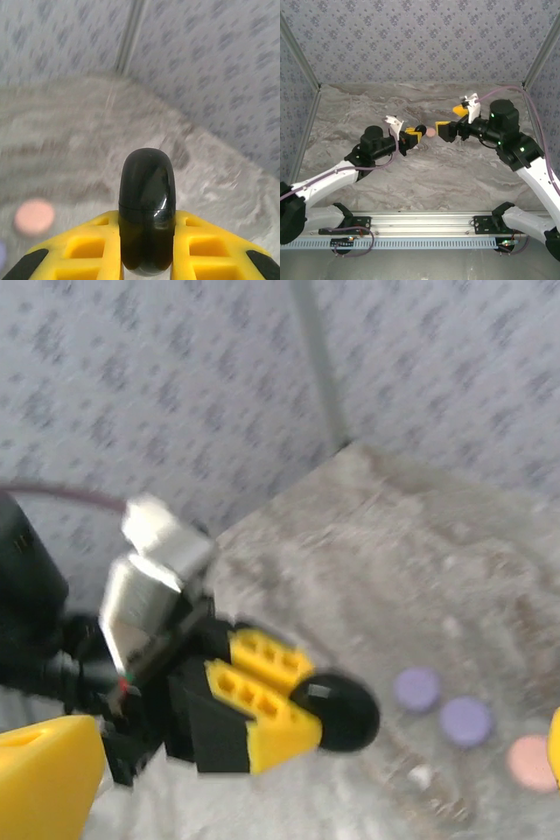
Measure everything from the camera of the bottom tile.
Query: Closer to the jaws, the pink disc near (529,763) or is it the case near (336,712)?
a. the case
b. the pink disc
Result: a
